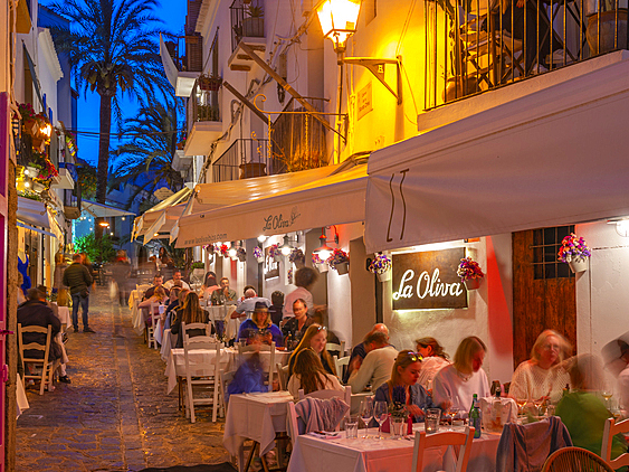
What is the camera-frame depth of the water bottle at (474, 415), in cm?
638.7
